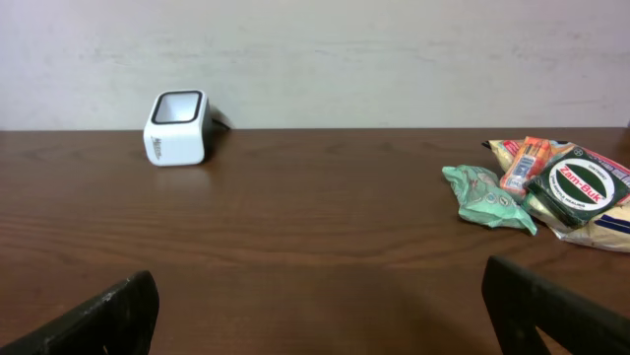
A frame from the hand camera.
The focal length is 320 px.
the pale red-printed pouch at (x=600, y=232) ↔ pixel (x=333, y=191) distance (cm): 29
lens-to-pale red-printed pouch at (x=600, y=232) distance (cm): 31
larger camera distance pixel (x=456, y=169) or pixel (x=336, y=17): pixel (x=336, y=17)
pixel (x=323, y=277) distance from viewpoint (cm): 31
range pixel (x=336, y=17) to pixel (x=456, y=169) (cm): 30
